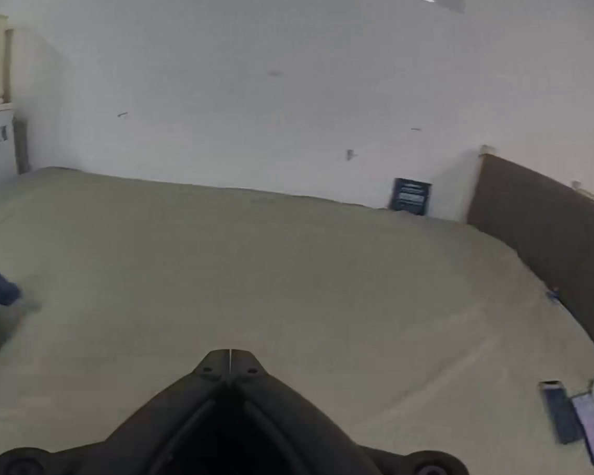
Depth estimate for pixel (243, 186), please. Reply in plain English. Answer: I'd estimate 118.5 centimetres.
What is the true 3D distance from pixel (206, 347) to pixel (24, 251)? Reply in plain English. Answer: My estimate is 49.0 centimetres.
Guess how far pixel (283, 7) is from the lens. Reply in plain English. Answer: Roughly 89.8 centimetres from the viewpoint.
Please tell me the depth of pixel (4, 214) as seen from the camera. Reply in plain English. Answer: 57.1 centimetres or so.
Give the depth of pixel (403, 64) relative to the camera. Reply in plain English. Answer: Pixel (403, 64) sits about 100.5 centimetres away.
